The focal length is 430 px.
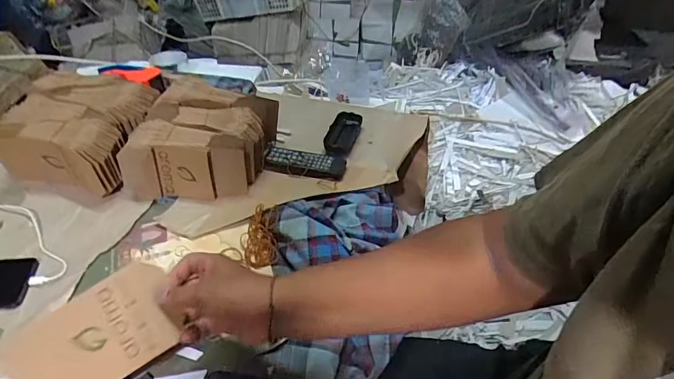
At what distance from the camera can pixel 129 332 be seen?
0.445 m

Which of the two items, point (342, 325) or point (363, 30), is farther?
point (363, 30)

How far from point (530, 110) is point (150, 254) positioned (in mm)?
1918

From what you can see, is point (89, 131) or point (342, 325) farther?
point (89, 131)

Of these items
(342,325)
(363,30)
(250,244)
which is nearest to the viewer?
(342,325)

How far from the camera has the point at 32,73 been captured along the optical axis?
1231 mm

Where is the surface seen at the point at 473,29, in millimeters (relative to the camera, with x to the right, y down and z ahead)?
(665, -779, 2080)

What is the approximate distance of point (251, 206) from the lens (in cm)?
69.0

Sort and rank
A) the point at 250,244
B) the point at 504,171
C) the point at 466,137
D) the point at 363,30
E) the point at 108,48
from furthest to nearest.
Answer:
the point at 363,30
the point at 108,48
the point at 466,137
the point at 504,171
the point at 250,244

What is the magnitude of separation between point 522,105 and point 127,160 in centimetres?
188.7

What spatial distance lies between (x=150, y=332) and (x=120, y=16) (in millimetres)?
2119

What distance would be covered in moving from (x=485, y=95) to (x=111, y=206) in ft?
5.855

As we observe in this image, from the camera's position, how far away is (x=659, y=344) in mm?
225

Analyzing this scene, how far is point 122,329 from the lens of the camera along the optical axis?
44.7 centimetres

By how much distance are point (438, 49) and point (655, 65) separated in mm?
1072

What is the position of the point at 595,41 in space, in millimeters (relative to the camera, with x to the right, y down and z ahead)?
(1237, -711, 2046)

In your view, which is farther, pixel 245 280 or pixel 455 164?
pixel 455 164

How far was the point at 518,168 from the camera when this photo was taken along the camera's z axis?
5.214ft

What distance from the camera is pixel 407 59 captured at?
213.9 centimetres

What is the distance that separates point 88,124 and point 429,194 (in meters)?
1.086

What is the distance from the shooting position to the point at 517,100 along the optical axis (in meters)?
2.065

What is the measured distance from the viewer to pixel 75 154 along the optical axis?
66.0cm

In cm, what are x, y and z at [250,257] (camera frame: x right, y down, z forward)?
(-12.7, 10.0, 62.8)
